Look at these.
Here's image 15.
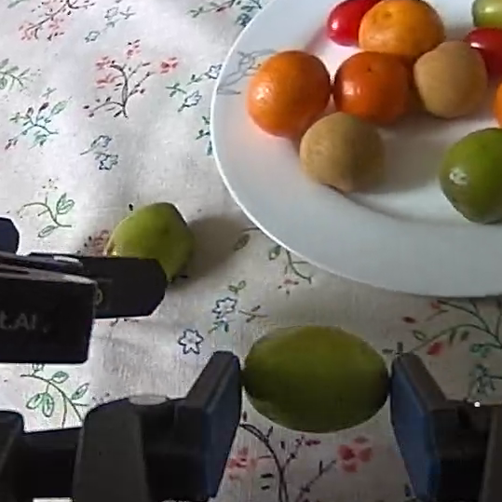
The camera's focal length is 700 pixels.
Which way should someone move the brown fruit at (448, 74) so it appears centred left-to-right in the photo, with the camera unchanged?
Left

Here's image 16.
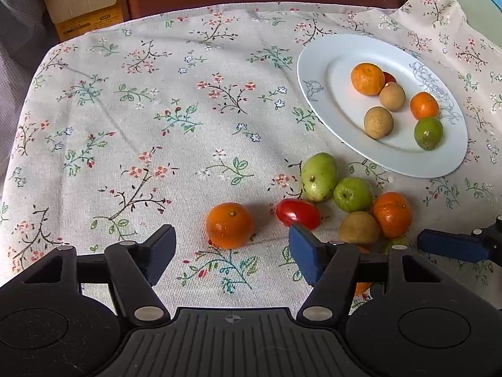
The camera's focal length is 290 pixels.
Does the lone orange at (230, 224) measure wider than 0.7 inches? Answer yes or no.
Yes

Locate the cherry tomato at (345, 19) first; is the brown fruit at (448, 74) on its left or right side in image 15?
Right

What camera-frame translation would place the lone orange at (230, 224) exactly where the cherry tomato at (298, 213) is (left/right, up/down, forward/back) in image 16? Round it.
2 inches to the right, 0 inches up, 1 inch forward

